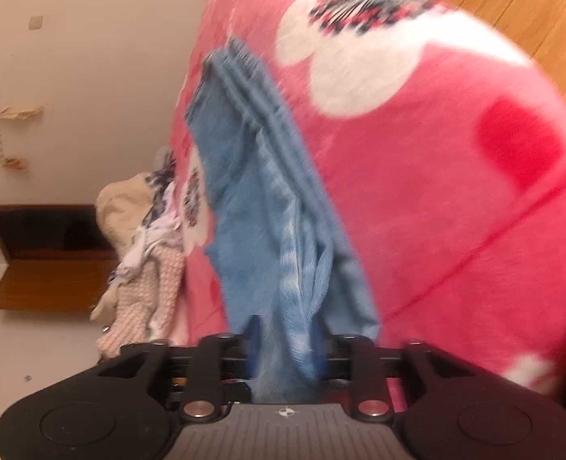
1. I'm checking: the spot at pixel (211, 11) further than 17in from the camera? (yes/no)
yes
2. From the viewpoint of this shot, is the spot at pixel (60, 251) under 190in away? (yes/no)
yes
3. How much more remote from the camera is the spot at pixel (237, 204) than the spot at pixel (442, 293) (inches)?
7.4in
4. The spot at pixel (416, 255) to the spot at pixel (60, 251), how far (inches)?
117.5in
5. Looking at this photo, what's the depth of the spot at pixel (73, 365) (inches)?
71.7in
